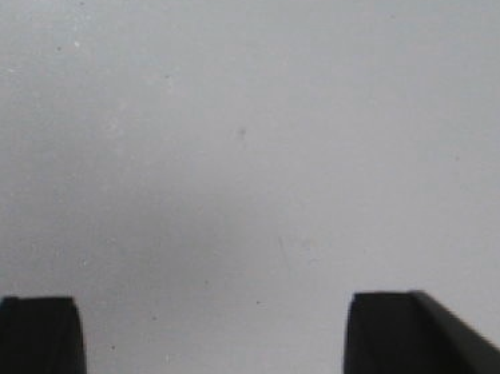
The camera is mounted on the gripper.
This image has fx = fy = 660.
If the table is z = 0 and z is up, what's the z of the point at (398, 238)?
0.0 cm

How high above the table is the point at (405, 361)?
20.9 cm

